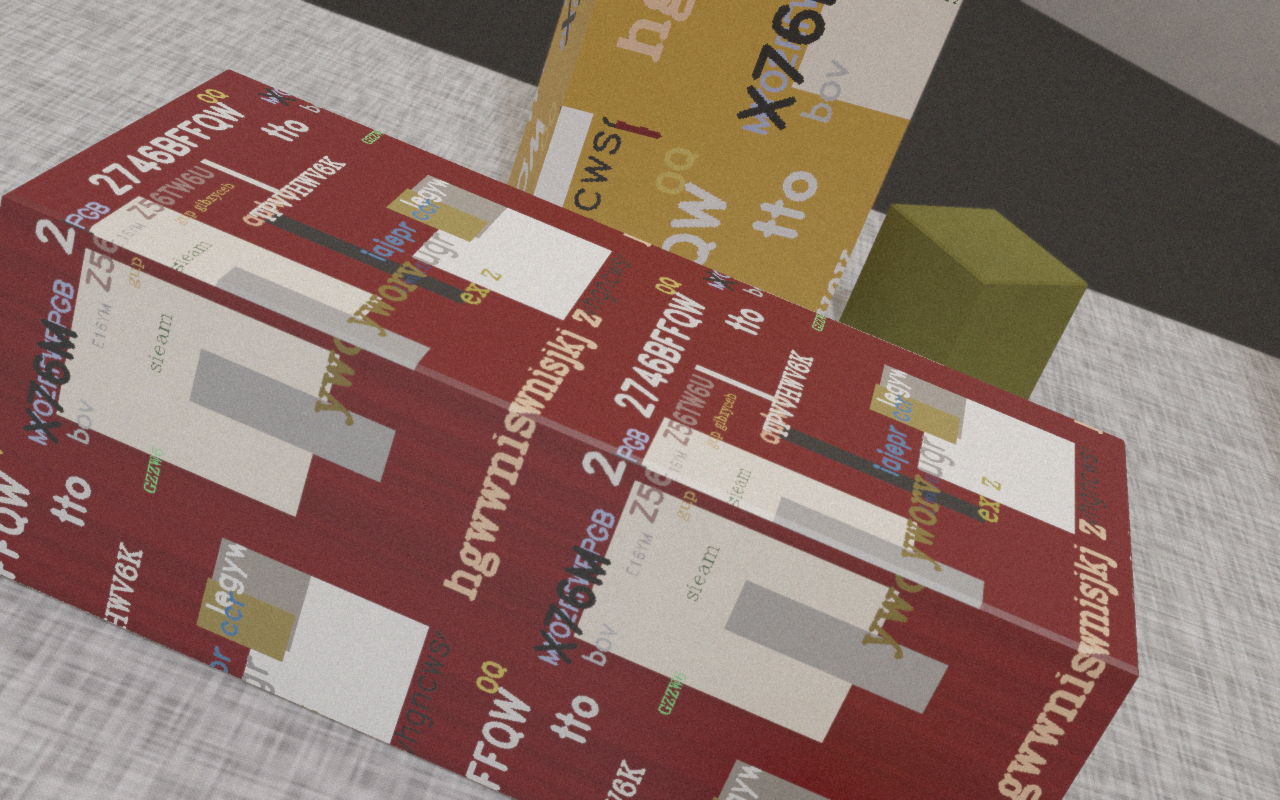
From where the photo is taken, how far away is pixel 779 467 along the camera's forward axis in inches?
10.21

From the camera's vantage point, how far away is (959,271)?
1.465 feet

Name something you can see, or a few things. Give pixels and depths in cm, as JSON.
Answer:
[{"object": "box", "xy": [537, 481], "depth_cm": 25.3}]

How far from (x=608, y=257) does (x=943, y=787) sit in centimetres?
11.1

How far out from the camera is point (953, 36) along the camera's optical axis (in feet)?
11.033

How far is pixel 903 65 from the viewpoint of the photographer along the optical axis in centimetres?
42.6

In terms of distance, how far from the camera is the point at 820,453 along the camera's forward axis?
0.267m

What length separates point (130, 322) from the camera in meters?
0.258

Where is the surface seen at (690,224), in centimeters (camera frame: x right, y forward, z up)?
(1.4, 44.3, 4.7)

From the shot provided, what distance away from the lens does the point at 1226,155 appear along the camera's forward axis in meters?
3.271

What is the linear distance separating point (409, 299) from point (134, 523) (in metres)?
0.061

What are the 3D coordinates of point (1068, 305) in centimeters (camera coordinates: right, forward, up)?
(12.1, 46.5, 2.7)

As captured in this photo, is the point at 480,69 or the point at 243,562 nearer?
the point at 243,562

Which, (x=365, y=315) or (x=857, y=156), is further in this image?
(x=857, y=156)

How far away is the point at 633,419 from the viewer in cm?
25.7

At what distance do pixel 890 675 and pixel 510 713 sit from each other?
0.211ft

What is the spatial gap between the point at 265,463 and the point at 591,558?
2.16 inches

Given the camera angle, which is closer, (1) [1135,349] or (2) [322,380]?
(2) [322,380]
